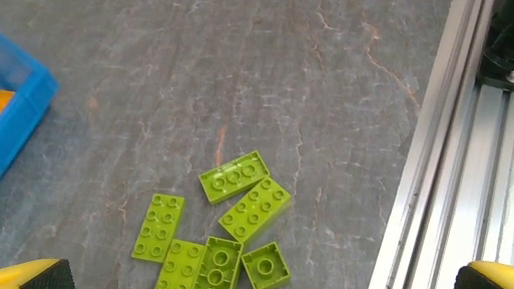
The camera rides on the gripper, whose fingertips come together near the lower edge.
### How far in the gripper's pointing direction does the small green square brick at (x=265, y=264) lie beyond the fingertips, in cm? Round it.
18

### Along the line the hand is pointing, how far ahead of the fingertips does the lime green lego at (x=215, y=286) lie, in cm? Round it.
16

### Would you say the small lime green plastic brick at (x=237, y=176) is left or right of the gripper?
left

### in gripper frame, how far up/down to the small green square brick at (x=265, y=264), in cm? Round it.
down 17

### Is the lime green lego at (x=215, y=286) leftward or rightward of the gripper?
left

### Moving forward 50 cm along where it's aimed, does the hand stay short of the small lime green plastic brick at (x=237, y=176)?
Nope.

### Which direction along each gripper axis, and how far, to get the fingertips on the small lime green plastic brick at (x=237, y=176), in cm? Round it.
left 3, down 14 and forward 26

